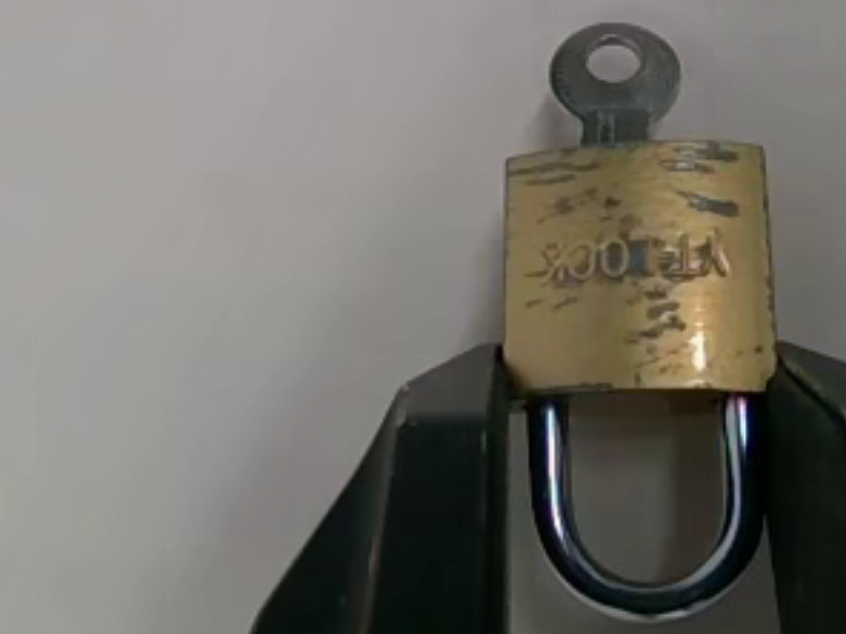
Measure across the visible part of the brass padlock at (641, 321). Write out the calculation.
Actual span ~ 2.3 cm
Edges: (507, 319), (773, 323)
Span in pixels = sqrt((773 - 507)**2 + (323 - 319)**2) = 266 px
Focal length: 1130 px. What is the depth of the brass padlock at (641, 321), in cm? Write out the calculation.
Distance = focal length * actual span / span in pixels = 1130 * 2.3 / 266 = 9.8 cm
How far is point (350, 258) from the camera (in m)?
0.113
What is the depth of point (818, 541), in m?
0.081
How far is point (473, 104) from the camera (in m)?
0.117
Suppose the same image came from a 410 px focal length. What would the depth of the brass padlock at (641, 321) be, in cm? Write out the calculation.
Distance = focal length * actual span / span in pixels = 410 * 2.3 / 266 = 3.5 cm
